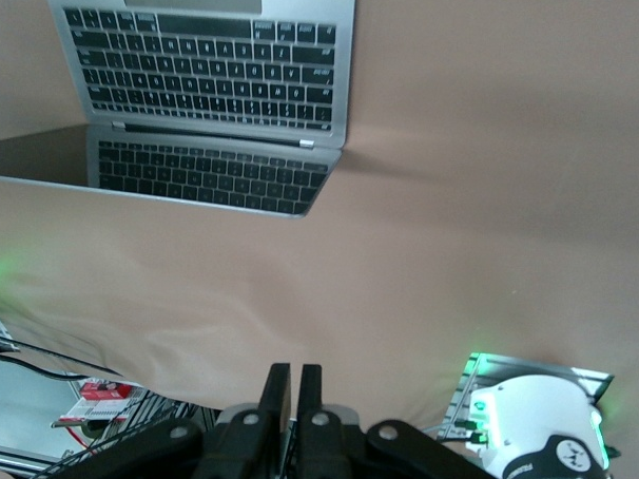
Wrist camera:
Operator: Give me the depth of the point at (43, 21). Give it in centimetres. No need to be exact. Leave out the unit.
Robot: 42
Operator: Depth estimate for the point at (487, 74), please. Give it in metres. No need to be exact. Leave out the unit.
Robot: 0.38
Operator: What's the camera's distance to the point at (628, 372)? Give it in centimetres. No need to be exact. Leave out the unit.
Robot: 56
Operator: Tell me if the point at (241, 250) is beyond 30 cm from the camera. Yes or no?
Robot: yes
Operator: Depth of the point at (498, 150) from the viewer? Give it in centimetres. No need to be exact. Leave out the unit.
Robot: 41
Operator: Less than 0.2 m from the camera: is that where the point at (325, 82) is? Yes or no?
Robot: no
